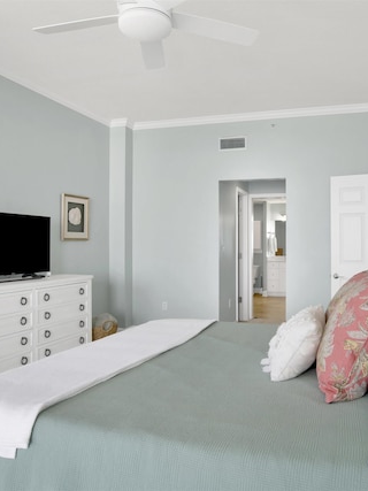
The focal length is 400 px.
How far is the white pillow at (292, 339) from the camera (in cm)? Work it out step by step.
Endpoints: (311, 306), (279, 381)
True size ≈ 33.4 cm
Size in the image = √((311 − 279)² + (381 − 306)²) = 82 px
Depth = focal length × true size / size in the image = 400 × 33.4 / 82 = 162.9 cm
